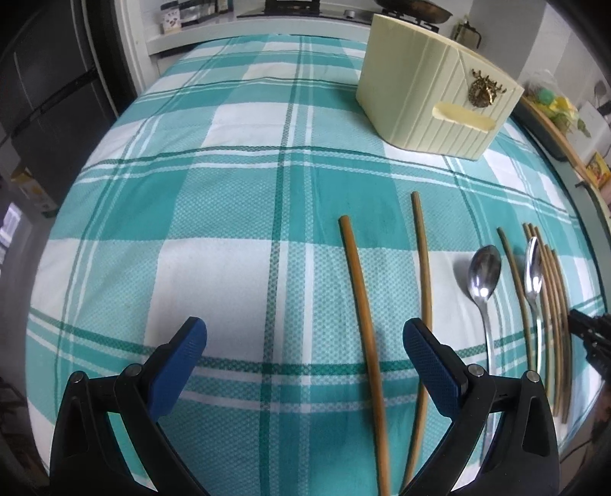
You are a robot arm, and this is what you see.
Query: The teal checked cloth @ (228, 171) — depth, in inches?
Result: 7.7 in
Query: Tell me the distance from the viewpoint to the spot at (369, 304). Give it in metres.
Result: 0.151 m
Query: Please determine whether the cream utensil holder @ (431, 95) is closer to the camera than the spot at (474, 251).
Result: yes
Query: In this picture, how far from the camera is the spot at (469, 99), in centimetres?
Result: 12.4 cm
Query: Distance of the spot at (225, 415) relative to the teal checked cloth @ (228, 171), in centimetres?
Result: 19.1 cm
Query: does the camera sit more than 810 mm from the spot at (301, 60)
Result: no
